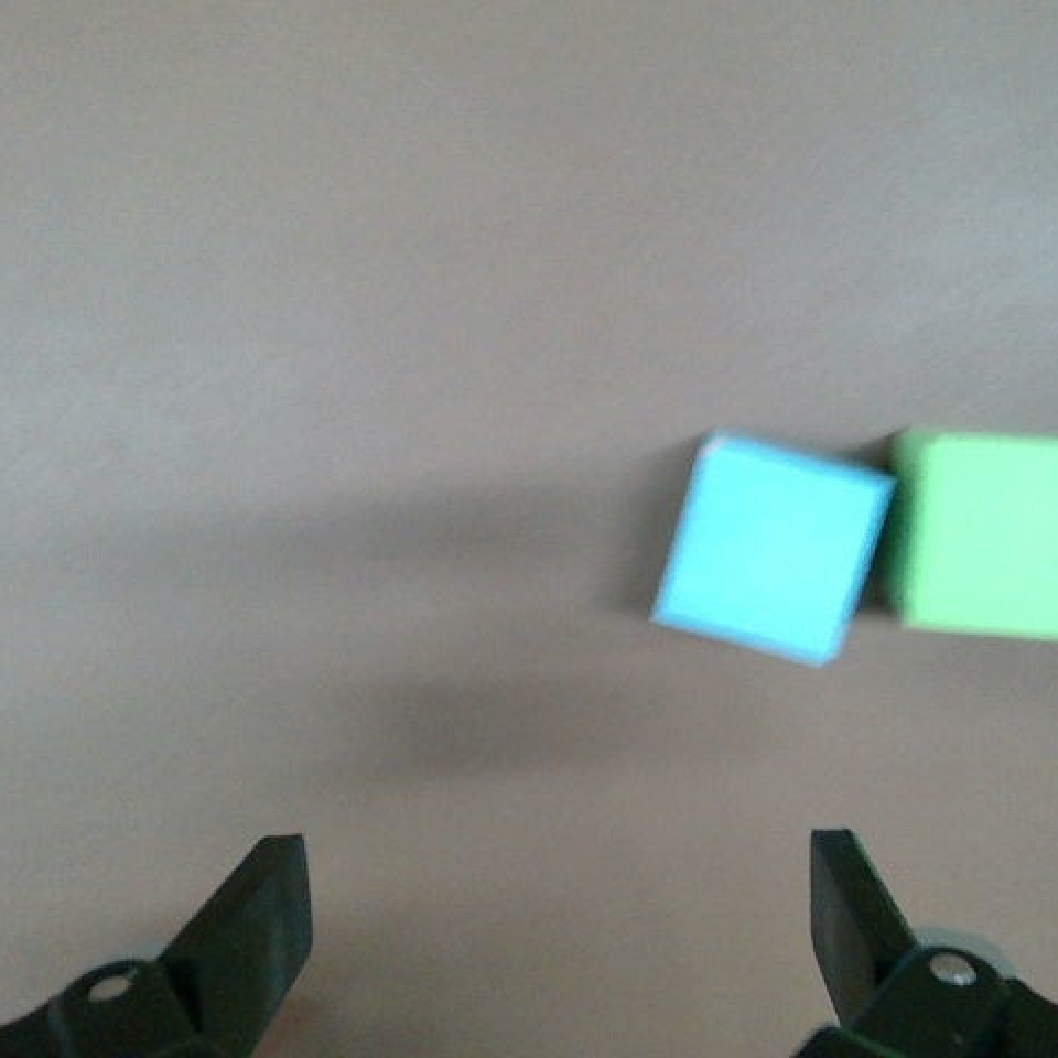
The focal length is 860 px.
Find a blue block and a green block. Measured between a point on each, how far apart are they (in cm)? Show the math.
Blue block: pixel (781, 523), depth: about 26.9 cm
Green block: pixel (1006, 534), depth: about 26.1 cm
Difference across the image: about 6.8 cm
Depth difference = 26.9 - 26.1 = 0.8 cm
Distance = sqrt(difference across the image^2 + depth difference^2) = sqrt(6.8^2 + 0.8^2) = 6.8 cm
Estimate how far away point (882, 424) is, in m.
0.32
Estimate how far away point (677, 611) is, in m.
0.28
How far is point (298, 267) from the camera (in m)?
0.34
